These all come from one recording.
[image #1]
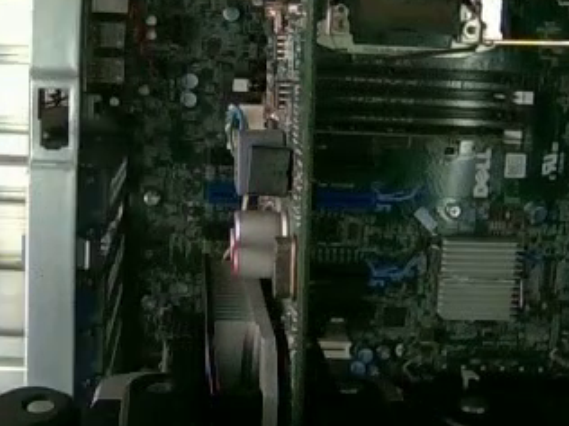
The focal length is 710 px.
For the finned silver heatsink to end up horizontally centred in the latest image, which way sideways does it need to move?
left

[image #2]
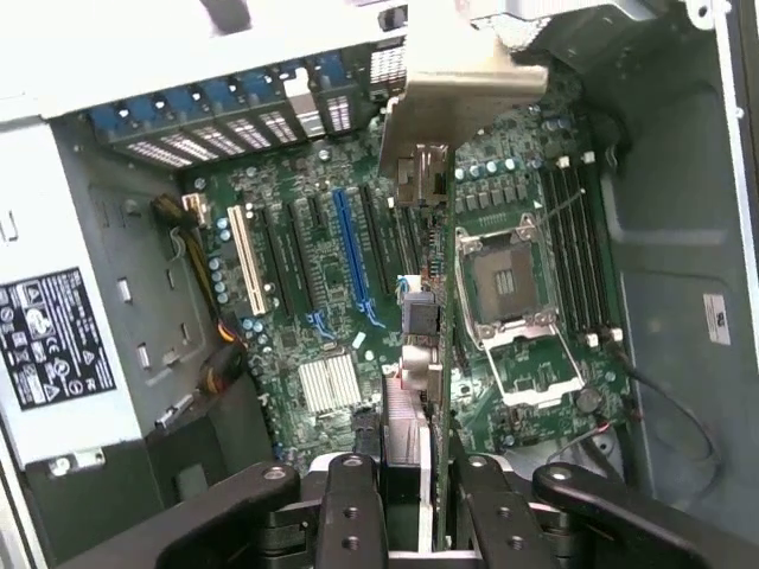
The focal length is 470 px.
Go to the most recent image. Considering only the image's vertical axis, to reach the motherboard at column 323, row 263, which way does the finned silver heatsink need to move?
up

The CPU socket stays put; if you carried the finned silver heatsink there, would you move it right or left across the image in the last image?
right

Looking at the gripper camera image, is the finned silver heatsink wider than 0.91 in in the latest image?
yep

